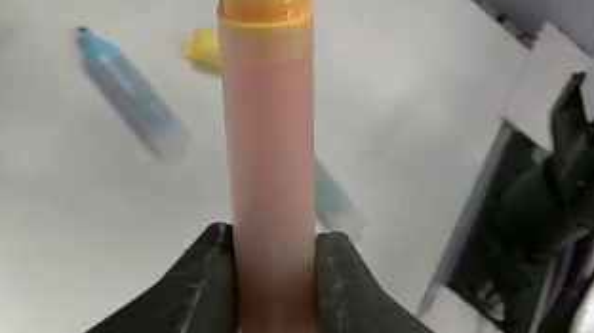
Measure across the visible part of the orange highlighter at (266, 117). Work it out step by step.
Actual span ≈ 1.3 cm
Edges: (226, 118), (313, 117)
Span in the image = √((313 - 226)² + (118 - 117)²) = 87 px
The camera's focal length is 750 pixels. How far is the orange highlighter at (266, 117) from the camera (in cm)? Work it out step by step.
Depth = focal length · actual span / span in the image = 750 · 1.3 / 87 = 11.2 cm
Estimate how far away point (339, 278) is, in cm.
11.1
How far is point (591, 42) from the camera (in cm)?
78.4
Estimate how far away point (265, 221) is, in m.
0.120
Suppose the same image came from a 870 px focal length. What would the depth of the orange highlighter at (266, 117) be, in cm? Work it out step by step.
Depth = focal length · actual span / span in the image = 870 · 1.3 / 87 = 13.0 cm
